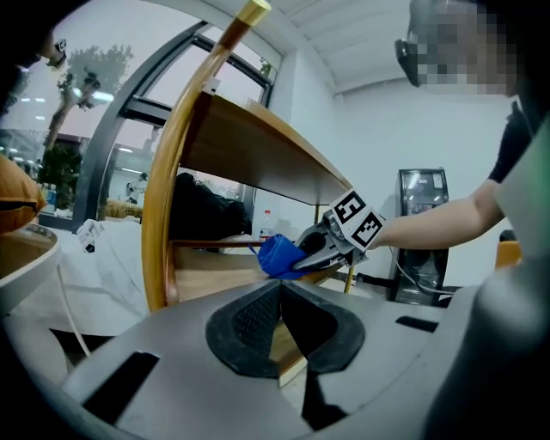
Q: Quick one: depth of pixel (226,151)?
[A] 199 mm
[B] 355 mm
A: [A]
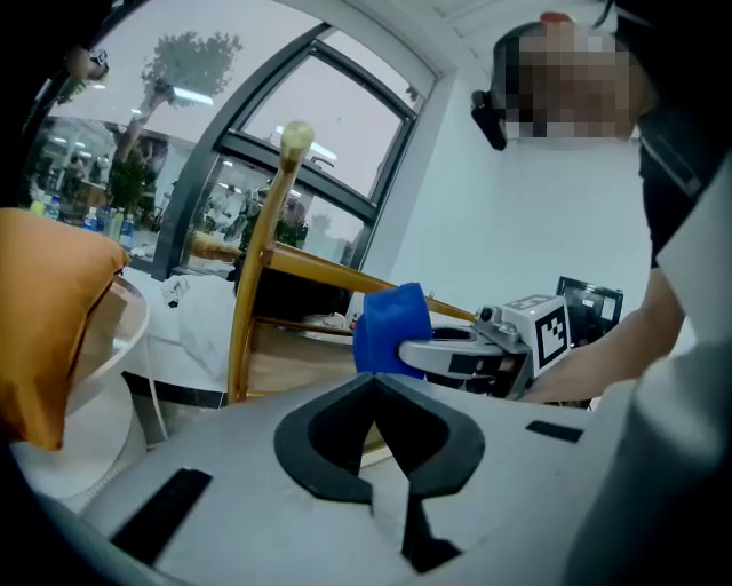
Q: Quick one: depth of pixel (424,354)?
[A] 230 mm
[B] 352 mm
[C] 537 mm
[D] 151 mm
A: [D]
